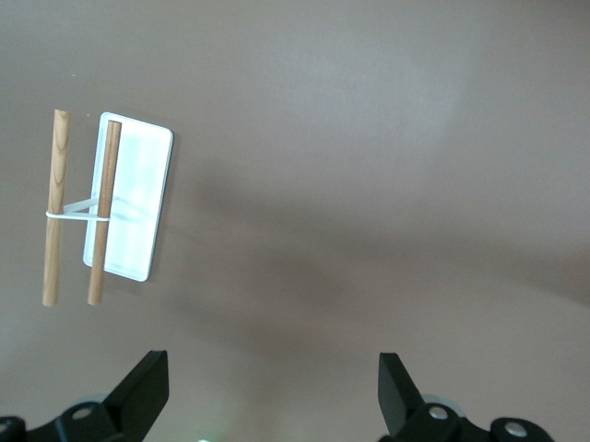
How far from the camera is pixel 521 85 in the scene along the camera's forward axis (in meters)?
0.446

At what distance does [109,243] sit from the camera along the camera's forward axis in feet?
1.820

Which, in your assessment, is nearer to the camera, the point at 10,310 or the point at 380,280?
the point at 380,280

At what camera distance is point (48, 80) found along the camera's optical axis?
1.666ft

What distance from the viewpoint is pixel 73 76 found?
0.503 m

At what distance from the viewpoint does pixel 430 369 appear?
55.2 cm

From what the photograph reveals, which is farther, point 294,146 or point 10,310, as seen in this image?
point 10,310

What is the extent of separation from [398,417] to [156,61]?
0.519 metres

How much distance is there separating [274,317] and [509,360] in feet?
1.187

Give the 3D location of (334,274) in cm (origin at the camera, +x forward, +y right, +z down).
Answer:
(53.1, 5.4, 7.4)

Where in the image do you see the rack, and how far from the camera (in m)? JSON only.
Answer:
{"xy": [130, 205], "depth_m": 0.537}

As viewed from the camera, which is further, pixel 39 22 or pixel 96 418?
pixel 39 22

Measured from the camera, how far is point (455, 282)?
0.514 metres

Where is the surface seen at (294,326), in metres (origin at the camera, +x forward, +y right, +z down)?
(0.558, -0.005, 0.159)

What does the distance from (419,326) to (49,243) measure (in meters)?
0.511

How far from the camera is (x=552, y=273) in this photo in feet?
1.629

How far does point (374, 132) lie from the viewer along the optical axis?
0.478m

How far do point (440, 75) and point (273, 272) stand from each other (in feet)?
1.154
